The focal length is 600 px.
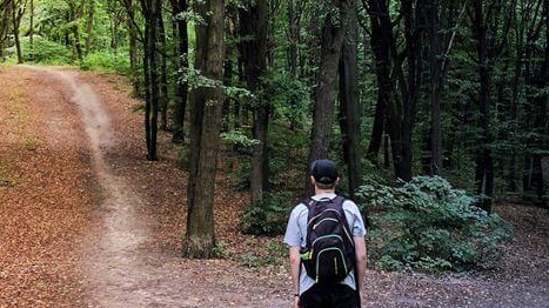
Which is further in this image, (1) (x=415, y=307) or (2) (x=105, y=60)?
(2) (x=105, y=60)

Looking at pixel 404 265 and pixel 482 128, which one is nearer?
pixel 404 265

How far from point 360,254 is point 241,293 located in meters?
5.21

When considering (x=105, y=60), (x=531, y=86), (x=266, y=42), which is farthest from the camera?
(x=105, y=60)

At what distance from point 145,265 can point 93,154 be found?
1283 cm

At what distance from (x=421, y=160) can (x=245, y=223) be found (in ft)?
42.5

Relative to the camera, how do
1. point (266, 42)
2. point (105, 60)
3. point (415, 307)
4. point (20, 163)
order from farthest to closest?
1. point (105, 60)
2. point (20, 163)
3. point (266, 42)
4. point (415, 307)

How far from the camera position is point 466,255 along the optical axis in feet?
39.5

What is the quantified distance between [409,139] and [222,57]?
8.24m

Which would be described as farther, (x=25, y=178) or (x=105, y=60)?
(x=105, y=60)

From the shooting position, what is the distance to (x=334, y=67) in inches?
512

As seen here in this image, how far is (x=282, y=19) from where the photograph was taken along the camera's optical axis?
26.6 meters

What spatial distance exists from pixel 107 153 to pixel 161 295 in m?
15.1

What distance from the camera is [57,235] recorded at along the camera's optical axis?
13.4 m

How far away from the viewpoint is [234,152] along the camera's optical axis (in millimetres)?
22329

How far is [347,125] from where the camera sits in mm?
14719

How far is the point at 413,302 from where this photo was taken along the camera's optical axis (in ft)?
31.0

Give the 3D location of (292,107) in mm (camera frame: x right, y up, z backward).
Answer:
(488, 1230, -16117)

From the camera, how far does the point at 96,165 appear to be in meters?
21.5

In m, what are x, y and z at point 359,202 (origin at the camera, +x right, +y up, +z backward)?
(2.08, -1.19, -14.55)

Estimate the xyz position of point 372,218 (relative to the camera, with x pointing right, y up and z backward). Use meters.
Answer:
(2.32, -1.52, -14.10)

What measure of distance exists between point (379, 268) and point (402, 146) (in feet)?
22.6

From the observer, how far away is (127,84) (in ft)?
127
